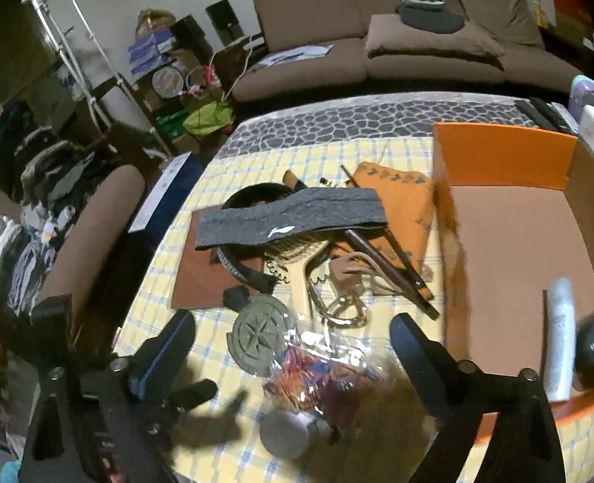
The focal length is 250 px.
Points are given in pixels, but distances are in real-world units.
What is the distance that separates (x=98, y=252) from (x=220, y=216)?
24.94 inches

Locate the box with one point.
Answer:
(517, 255)

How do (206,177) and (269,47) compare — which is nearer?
(206,177)

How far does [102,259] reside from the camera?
64.4cm

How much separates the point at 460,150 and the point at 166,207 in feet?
2.85

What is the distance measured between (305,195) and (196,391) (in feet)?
0.69

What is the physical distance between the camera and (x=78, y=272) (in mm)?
556

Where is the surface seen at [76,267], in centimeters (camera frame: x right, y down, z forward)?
(-66.9, 8.1, 55.6)

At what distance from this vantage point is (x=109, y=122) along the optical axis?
77.1 centimetres

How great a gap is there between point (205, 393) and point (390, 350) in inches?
6.40

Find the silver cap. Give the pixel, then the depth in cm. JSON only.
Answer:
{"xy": [288, 434], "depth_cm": 16.6}

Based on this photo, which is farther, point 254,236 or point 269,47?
point 269,47

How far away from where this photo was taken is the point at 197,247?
0.29 m

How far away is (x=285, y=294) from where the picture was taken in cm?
27.6

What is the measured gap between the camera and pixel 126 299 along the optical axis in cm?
74.5

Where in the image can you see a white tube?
(559, 338)

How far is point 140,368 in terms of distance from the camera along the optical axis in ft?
0.22

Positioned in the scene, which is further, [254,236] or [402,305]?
[254,236]

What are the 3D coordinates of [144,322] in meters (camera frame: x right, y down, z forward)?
(-0.227, 0.121, 0.317)

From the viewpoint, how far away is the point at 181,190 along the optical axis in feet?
2.92
